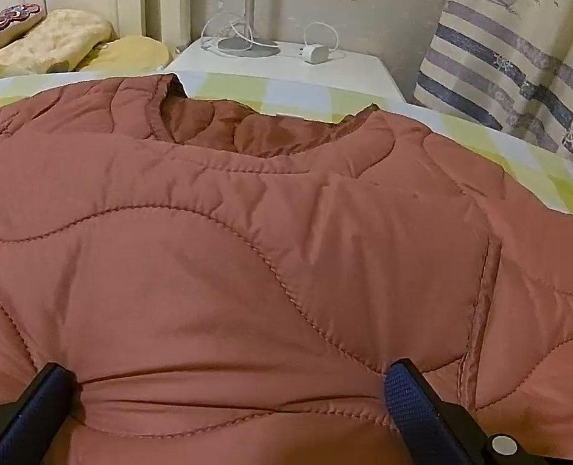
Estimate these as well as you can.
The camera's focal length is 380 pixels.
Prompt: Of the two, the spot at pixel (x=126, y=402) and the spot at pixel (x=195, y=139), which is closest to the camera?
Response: The spot at pixel (x=126, y=402) is nearer.

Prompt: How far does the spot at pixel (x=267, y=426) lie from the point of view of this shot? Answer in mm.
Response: I'd estimate 85 mm.

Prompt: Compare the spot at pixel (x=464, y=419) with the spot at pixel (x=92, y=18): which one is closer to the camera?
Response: The spot at pixel (x=464, y=419) is the nearer one.

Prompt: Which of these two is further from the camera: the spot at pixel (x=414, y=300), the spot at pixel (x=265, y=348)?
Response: The spot at pixel (x=414, y=300) is the farther one.

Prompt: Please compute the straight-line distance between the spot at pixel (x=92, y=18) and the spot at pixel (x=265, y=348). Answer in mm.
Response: approx 1081 mm

